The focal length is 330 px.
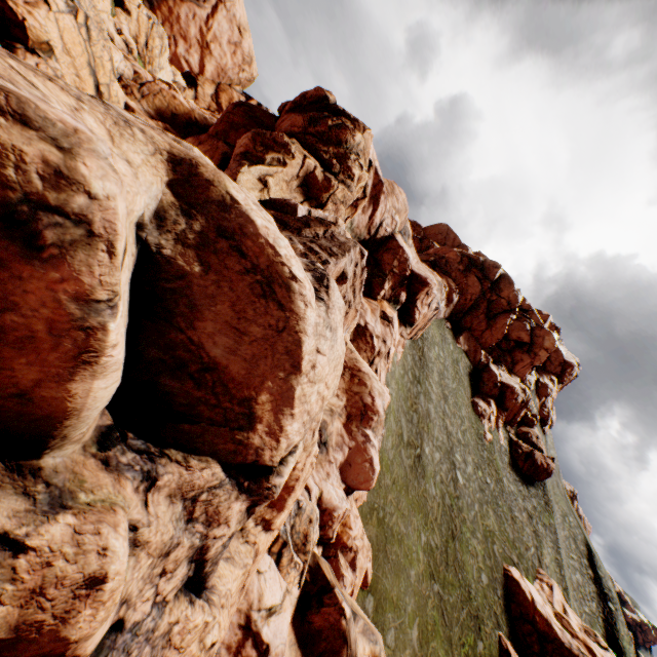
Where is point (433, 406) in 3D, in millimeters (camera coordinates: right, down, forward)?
(10891, 8022, 34000)

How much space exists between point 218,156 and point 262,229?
14.9 m

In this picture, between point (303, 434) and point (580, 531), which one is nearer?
point (303, 434)

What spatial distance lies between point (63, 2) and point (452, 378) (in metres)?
46.8

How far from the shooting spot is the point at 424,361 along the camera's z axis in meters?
34.9

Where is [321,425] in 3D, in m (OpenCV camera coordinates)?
(-0.30, 4.41, 14.95)

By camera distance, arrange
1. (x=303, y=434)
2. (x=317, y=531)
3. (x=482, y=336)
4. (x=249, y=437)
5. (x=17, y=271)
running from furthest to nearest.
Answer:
(x=482, y=336), (x=317, y=531), (x=303, y=434), (x=249, y=437), (x=17, y=271)

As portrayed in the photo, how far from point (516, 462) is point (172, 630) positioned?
55132mm

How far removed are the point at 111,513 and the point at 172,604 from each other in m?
1.95

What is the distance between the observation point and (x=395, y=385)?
2761 centimetres

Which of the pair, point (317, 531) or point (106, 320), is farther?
point (317, 531)

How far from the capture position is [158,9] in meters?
50.2

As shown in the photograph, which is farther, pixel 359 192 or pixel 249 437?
pixel 359 192

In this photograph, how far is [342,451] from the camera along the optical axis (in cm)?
1579

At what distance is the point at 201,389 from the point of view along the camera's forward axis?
442 cm

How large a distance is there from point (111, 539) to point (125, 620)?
1.44 meters

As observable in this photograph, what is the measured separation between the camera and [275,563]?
1091 cm

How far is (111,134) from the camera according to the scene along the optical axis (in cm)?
379

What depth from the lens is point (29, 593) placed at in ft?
7.76

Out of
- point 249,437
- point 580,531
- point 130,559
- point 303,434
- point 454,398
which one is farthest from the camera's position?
point 580,531

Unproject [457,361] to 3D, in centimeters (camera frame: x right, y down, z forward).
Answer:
(1777, 460, 4531)

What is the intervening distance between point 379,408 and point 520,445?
42.7m

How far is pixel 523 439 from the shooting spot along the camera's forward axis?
52312mm
